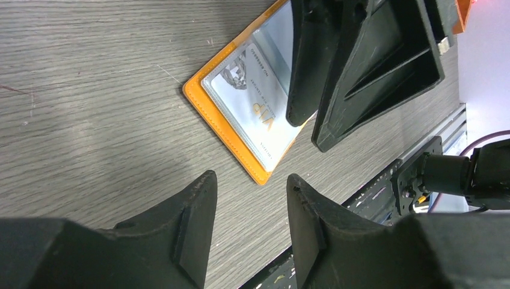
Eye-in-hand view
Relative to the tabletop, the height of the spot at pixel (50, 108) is 0.0 cm.
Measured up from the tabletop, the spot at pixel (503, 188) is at 11.5 cm.
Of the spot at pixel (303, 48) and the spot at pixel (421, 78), the spot at pixel (303, 48) is lower.
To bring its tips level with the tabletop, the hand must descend 5.4 cm.
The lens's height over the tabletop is 17.1 cm.
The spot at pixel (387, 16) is 10.6 cm above the tabletop.
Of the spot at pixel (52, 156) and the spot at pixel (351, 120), the spot at pixel (52, 156) is lower.
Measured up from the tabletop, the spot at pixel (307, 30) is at 5.6 cm.
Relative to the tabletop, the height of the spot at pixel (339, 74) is 8.7 cm.
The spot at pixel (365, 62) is 9.4 cm above the tabletop.
